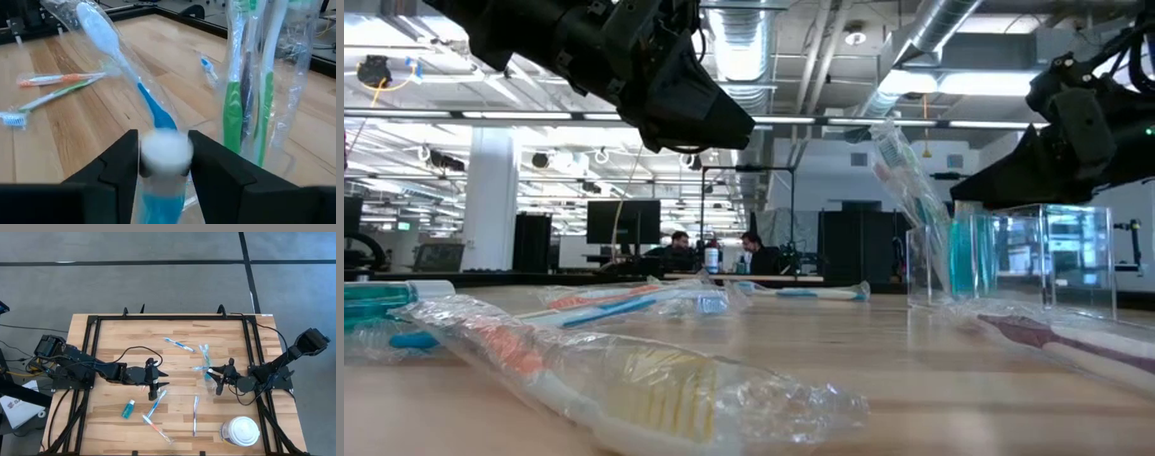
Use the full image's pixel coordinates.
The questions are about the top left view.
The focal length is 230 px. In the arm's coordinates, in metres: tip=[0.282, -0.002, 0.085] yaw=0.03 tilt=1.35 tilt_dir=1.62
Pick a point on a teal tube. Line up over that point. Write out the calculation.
Teal tube: at (161, 196)
Where the gripper would land: (163, 138)
Offset right in the image ~ -0.004 m
Offset up in the image ~ -0.024 m
Image right, in the arm's axes = (cos(yaw), sin(yaw)) = (cos(0.03), sin(0.03)) = (1.000, 0.030)
Image up, in the arm's axes = (-sin(yaw), cos(yaw)) = (-0.030, 1.000)
Move = offset right * image right + offset up * image up = -0.004 * (1.000, 0.030) + (-0.024) * (-0.030, 1.000) = (-0.003, -0.024) m
New position = tip + move = (0.282, -0.002) + (-0.003, -0.024) = (0.279, -0.026) m
Distance to move = sqrt((-0.003)**2 + (-0.024)**2) = 0.024 m
Lined up before the move (within 0.02 m)? 0.024 >= 0.02, so no
